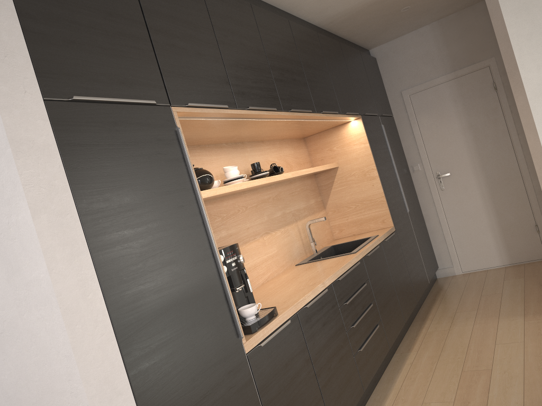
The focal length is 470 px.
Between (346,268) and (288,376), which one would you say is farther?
(346,268)

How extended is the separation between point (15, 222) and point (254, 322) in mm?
1137

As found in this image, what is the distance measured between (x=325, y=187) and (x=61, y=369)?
339cm

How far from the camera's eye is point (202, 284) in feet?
6.08

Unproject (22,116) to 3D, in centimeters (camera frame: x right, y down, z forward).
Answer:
(-72, -25, 137)

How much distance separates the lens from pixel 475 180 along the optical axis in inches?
197

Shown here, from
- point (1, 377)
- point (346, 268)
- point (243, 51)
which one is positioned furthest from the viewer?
point (346, 268)

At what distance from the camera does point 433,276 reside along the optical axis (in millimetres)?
5205

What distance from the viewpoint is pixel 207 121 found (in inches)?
93.9

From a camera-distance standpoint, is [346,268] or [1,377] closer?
[1,377]

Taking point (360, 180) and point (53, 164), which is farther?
point (360, 180)

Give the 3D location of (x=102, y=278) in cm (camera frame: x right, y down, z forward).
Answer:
(-52, 24, 146)

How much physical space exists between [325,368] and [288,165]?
6.54ft

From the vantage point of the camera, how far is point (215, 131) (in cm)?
273

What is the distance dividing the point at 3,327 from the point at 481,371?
2671mm

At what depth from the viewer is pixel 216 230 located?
2.99 m

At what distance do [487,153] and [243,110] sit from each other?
3.42m

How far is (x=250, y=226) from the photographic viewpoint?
3335 millimetres

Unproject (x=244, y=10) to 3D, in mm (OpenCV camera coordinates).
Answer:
(-155, -1143, 2780)

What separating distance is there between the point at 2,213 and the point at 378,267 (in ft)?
9.17

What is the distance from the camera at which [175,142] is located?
1.93m

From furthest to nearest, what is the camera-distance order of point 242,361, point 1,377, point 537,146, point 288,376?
1. point 537,146
2. point 288,376
3. point 242,361
4. point 1,377

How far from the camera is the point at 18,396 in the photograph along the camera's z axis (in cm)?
148
